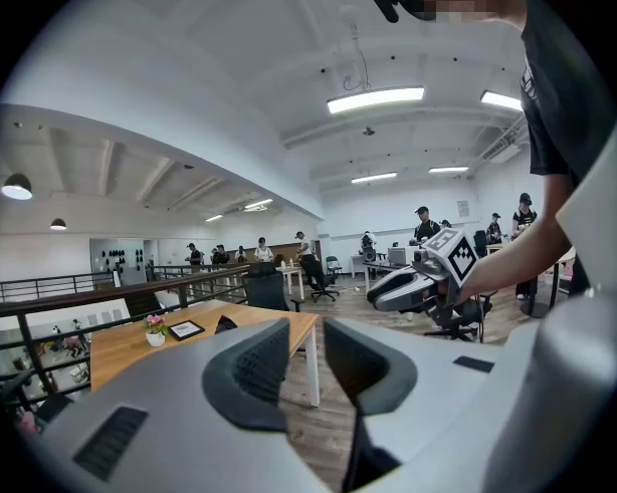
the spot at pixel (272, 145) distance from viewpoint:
2.531 m
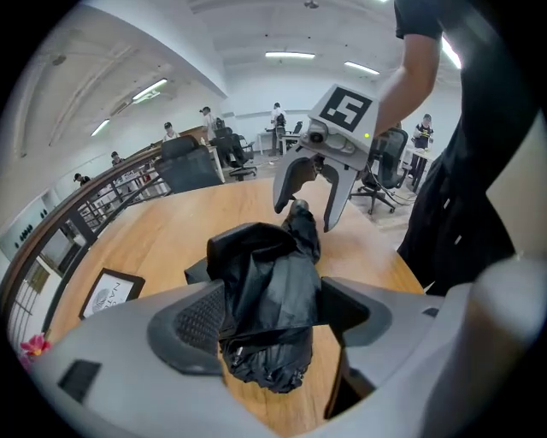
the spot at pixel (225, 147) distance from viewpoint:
2.106 m
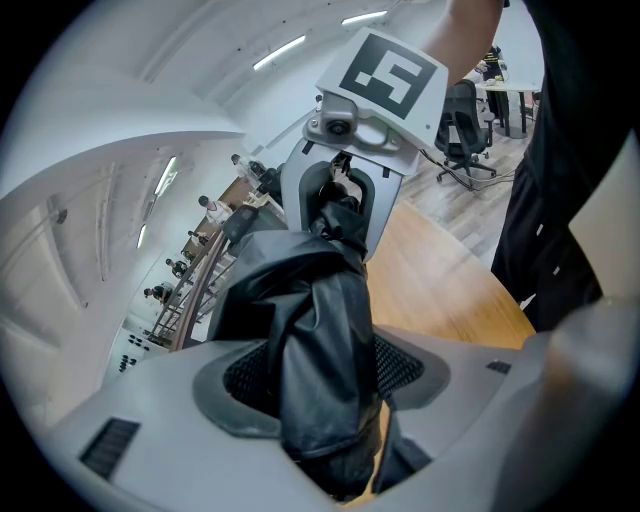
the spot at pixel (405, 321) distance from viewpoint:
0.298 m
